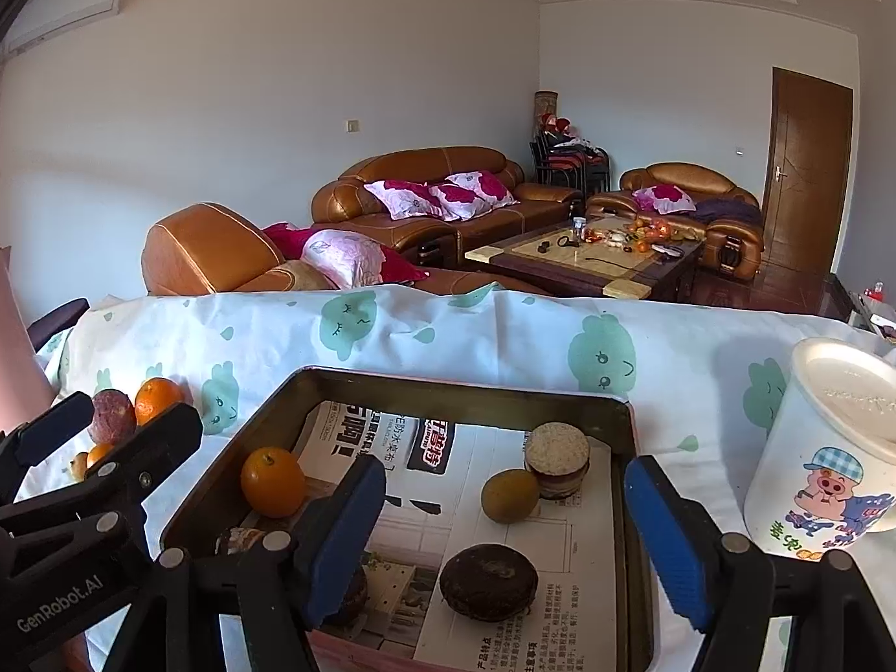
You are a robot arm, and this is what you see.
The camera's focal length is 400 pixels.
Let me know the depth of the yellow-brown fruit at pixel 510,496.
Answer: 18.1 cm.
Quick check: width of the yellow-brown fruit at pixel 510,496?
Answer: 3.0 cm.
